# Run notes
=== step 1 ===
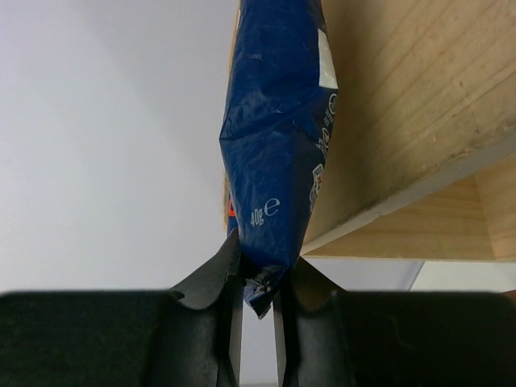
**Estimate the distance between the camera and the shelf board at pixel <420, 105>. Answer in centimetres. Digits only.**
11.2

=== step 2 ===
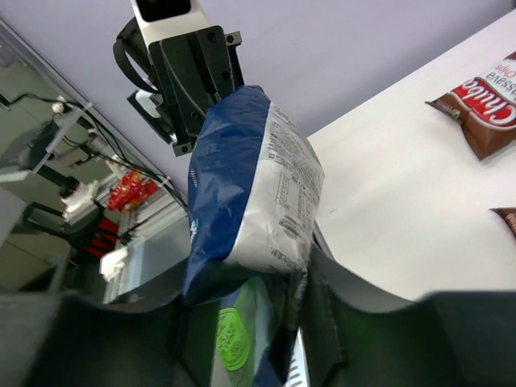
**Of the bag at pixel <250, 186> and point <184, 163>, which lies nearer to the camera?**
bag at pixel <250, 186>

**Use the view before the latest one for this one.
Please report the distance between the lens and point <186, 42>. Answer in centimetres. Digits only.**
43.5

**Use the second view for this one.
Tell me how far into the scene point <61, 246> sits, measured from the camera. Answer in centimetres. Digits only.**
290.1

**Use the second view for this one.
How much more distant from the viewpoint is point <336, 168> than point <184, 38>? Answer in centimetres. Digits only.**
47.5

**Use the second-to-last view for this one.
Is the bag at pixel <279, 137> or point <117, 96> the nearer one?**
bag at pixel <279, 137>

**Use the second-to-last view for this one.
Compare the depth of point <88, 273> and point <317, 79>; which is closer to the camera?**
point <317, 79>

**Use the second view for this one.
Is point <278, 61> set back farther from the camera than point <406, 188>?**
yes

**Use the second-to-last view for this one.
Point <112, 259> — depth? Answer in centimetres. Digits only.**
57.4

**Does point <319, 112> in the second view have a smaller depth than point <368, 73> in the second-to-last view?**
no

